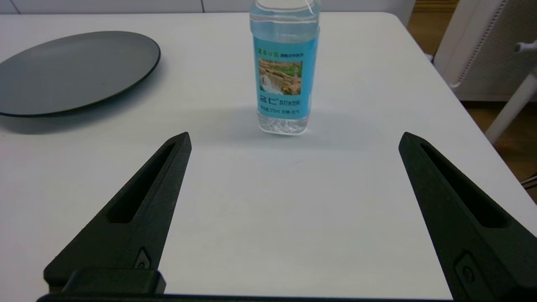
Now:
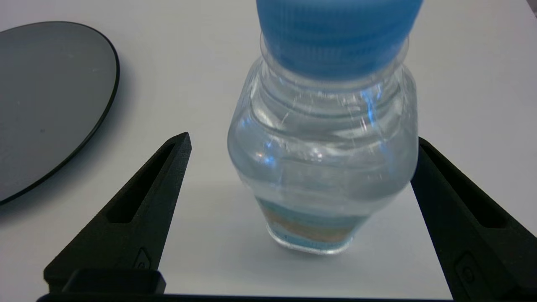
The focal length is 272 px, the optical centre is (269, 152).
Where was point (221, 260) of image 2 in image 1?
[226, 141]
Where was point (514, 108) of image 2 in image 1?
[407, 78]
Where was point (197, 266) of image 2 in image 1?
[210, 143]
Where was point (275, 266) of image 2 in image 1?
[260, 142]
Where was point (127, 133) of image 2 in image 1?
[163, 89]
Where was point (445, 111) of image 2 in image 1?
[367, 79]
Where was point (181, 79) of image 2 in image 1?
[200, 65]
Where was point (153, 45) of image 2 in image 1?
[180, 50]
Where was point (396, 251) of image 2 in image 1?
[335, 134]
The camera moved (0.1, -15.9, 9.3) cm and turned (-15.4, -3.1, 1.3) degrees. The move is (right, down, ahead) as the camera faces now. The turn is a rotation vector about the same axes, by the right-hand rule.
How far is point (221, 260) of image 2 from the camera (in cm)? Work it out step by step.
In image 1: (226, 141)
Lens distortion: small
Corrected for the turn = (226, 141) rotated by (15.4, 3.1, -1.3) degrees = (238, 66)
Disparity in y = 66 − 260 = -194 px
Pixels from centre = 66 − 152 = -86 px
Depth = (focal length × move down − pixels from centre × move ahead) ÷ disparity = (272 × (-15.9) − (-86) × 9.3) ÷ (-194) = (-4324.8 − (-799.8)) ÷ (-194) = -3525 ÷ (-194) = 18.2 cm
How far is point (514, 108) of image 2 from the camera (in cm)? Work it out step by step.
In image 1: (407, 78)
Lens distortion: small
Corrected for the turn = (407, 78) rotated by (15.4, 3.1, -1.3) degrees = (442, -17)
Disparity in y = -17 − 108 = -125 px
Pixels from centre = -17 − 152 = -169 px
Depth = (focal length × move down − pixels from centre × move ahead) ÷ disparity = (272 × (-15.9) − (-169) × 9.3) ÷ (-125) = (-4324.8 − (-1571.7)) ÷ (-125) = -2753.1 ÷ (-125) = 22.0 cm
